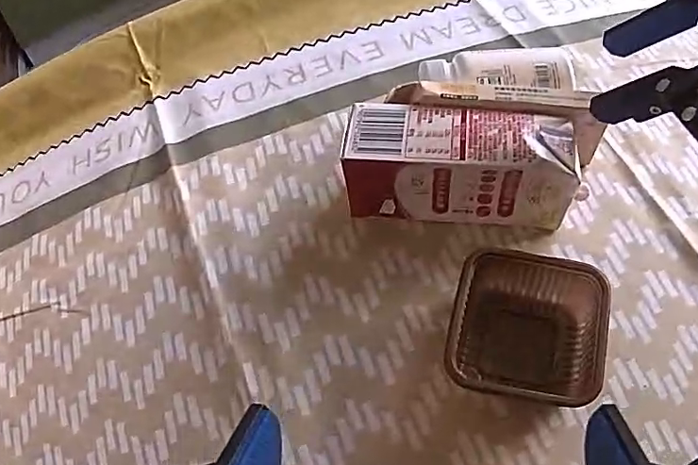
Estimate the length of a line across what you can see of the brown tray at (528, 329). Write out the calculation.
Actual size ≈ 6.6 cm
Edge pixels: (519, 397), (544, 256)
Size in pixels = √((544 − 519)² + (397 − 256)²) = 143 px
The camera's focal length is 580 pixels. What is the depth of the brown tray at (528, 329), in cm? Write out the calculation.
Depth = focal length × actual size / size in pixels = 580 × 6.6 / 143 = 26.8 cm
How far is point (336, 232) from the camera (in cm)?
30.2
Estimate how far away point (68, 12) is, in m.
1.369
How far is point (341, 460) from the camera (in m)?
0.247
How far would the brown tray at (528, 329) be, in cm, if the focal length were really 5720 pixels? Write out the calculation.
Depth = focal length × actual size / size in pixels = 5720 × 6.6 / 143 = 264.0 cm
